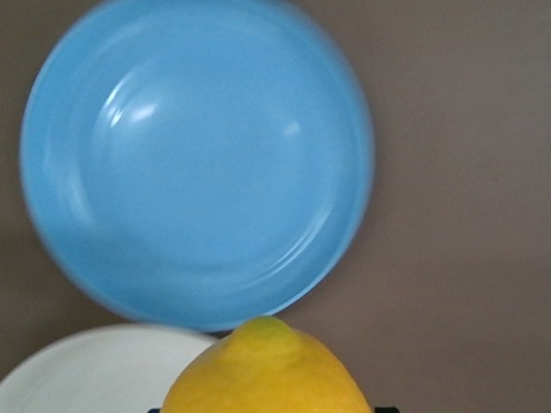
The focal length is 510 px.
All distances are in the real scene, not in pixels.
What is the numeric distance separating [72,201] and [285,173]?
126 millimetres

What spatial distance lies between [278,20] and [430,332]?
218 mm

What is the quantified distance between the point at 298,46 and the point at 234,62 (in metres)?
0.039

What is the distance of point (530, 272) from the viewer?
32.3 centimetres

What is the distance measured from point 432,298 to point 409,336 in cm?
3.0

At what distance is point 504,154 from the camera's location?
31.8 cm

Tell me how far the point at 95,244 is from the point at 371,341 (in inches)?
7.28

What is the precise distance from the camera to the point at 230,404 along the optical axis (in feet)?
0.379

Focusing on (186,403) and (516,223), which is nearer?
(186,403)

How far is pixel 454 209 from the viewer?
0.322m

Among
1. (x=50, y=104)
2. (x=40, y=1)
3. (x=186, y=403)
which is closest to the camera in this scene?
(x=186, y=403)

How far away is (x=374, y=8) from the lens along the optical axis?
1.030 feet

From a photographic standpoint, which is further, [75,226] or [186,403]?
[75,226]

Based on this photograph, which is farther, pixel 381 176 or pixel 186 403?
pixel 381 176

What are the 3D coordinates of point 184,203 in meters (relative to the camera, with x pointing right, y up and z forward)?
(-0.055, 0.001, 0.315)

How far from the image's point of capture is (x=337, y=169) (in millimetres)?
304

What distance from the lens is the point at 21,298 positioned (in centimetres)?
32.7

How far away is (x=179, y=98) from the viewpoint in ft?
1.015

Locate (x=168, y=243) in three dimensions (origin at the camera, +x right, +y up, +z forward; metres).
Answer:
(-0.065, -0.023, 0.317)

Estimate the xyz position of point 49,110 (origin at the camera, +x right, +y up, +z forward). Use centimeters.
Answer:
(-12.6, 5.3, 29.5)

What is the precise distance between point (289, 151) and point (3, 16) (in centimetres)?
18.7

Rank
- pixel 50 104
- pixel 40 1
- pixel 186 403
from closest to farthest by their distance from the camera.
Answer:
pixel 186 403 → pixel 50 104 → pixel 40 1

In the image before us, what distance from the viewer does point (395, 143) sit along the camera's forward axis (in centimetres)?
32.0
